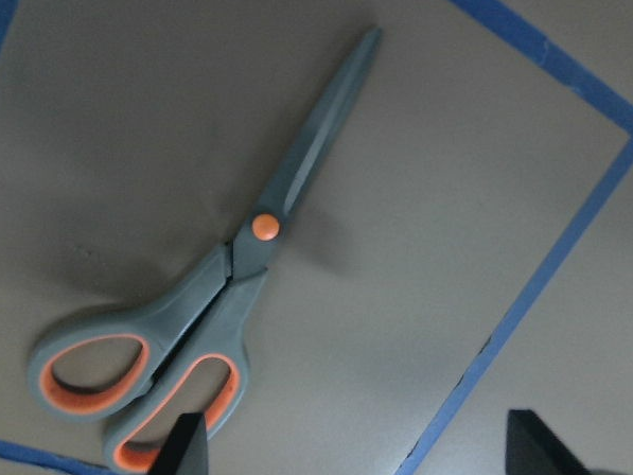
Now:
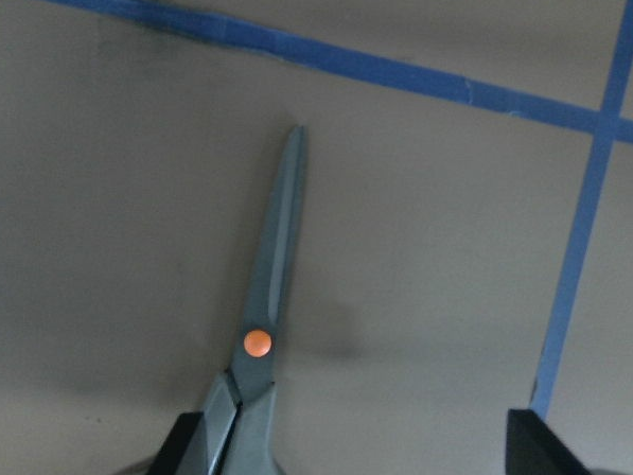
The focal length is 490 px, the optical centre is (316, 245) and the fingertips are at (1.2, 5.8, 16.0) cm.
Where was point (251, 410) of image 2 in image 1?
[239, 287]
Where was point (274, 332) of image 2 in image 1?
[283, 221]
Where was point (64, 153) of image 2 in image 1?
out of view
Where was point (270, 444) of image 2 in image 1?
[245, 322]
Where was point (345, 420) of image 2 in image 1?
[317, 321]
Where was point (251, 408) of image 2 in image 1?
[239, 285]
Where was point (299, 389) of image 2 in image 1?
[286, 282]
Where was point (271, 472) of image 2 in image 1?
[239, 347]
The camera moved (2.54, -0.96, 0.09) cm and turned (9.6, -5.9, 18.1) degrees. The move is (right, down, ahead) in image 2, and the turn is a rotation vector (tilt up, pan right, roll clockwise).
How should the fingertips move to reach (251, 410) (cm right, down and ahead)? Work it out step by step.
Same point in image 1: (239, 287)
Lens distortion: small
With the camera's turn undone = (239, 287) rotated by (-9.6, 5.9, -18.1) degrees = (318, 384)
Shift in x = 318 − 251 = 67 px
Pixels from centre = 318 − 316 = 2 px
Depth = (focal length × move right − pixels from centre × move ahead) ÷ shift = (490 × 2.54 − 2 × 0.09) ÷ 67 = (1244.6 − 0.18) ÷ 67 = 1244.42 ÷ 67 = 18.6 cm
Right of the camera = (x − centre x) × depth ÷ focal length = (251 − 316) × 18.6 ÷ 490 = -2.5 cm
Down from the camera = (y − centre y) × depth ÷ focal length = (410 − 245) × 18.6 ÷ 490 = 6.3 cm
Offset = (right, down, depth) − fingertips = (-2.5, 6.3, 18.6) − (1.2, 5.8, 16.0) = (-3.7, 0.5, 2.6) cm
Between the fingers? no
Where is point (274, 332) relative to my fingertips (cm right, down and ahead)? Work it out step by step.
Same point in image 1: (283, 221)
Lens distortion: small
With the camera's turn undone = (283, 221) rotated by (-9.6, 5.9, -18.1) degrees = (340, 306)
Shift in x = 340 − 274 = 66 px
Pixels from centre = 340 − 316 = 24 px
Depth = (focal length × move right − pixels from centre × move ahead) ÷ shift = (490 × 2.54 − 24 × 0.09) ÷ 66 = (1244.6 − 2.16) ÷ 66 = 1242.44 ÷ 66 = 18.8 cm
Right of the camera = (x − centre x) × depth ÷ focal length = (274 − 316) × 18.8 ÷ 490 = -1.6 cm
Down from the camera = (y − centre y) × depth ÷ focal length = (332 − 245) × 18.8 ÷ 490 = 3.3 cm
Offset = (right, down, depth) − fingertips = (-1.6, 3.3, 18.8) − (1.2, 5.8, 16.0) = (-2.8, -2.5, 2.8) cm
Between the fingers? no
